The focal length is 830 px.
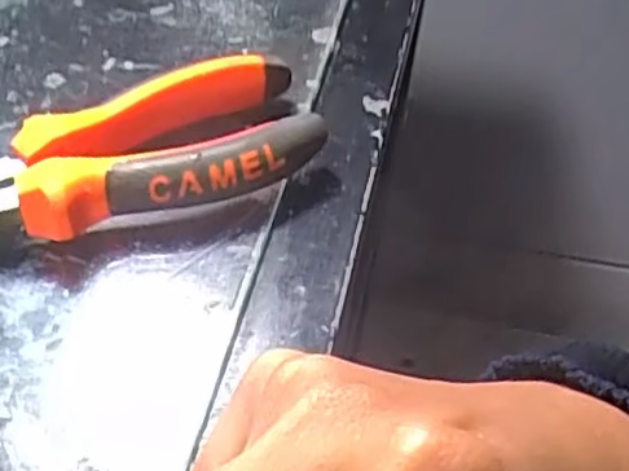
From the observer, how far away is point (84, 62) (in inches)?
13.65

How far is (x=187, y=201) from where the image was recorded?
281 millimetres

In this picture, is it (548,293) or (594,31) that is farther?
(548,293)

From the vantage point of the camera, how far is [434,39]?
74.3 centimetres

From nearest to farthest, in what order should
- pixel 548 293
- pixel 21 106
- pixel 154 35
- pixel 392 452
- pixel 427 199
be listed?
pixel 392 452
pixel 21 106
pixel 154 35
pixel 427 199
pixel 548 293

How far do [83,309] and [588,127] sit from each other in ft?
2.671

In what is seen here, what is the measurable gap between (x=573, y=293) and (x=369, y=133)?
0.854 m

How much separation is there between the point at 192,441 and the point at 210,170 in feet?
0.302

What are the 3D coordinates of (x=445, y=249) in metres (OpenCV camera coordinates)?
(0.164, 0.018, 1.057)

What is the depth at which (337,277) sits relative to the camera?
28.1 cm

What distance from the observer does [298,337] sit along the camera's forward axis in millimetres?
265

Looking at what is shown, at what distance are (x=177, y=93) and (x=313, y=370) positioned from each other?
0.598 feet

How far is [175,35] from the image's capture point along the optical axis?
1.192 ft

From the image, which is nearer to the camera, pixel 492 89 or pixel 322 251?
pixel 322 251

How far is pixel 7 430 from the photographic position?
9.16 inches

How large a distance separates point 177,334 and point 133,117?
0.281ft

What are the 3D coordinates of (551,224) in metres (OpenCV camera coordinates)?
(0.290, -0.012, 1.043)

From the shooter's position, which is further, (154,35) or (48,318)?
(154,35)

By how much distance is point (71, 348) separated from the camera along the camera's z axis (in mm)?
253

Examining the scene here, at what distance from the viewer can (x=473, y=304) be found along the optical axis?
1.139m

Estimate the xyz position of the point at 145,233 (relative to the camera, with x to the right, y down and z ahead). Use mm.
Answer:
(-60, -1, 290)

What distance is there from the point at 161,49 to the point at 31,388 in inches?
6.68

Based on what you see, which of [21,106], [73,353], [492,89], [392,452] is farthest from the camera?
[492,89]
